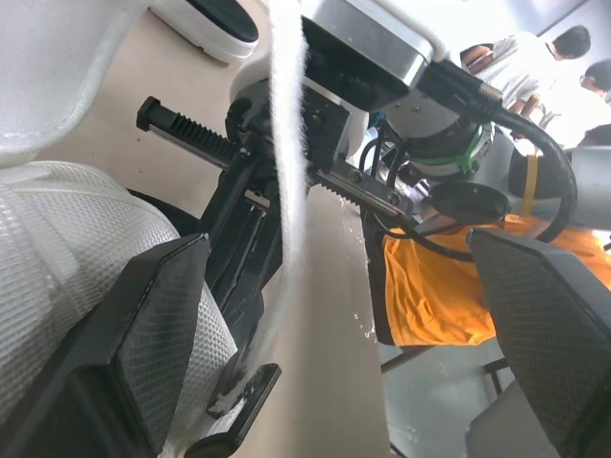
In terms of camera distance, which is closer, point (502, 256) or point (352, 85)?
point (502, 256)

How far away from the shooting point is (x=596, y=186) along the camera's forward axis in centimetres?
27.4

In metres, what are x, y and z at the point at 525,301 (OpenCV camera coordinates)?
(0.044, 0.014, 0.075)

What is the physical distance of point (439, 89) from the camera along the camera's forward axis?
0.381 ft

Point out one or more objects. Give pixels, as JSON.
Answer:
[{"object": "strap", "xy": [288, 142]}]

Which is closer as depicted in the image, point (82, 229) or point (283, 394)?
point (82, 229)

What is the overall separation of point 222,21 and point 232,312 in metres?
0.251

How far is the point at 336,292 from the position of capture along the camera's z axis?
0.862 ft

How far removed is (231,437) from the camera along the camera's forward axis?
0.084m

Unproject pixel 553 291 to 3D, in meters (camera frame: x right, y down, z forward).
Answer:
(0.044, 0.011, 0.067)

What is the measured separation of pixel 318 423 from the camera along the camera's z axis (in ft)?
0.615

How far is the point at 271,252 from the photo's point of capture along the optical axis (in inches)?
5.46

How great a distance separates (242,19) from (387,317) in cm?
80.1

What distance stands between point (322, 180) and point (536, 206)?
0.219 m

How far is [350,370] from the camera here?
0.750 ft

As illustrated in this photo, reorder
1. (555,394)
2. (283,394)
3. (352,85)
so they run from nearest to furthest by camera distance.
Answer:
(555,394), (352,85), (283,394)

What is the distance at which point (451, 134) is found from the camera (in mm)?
232

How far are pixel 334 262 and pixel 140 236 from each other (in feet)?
0.650
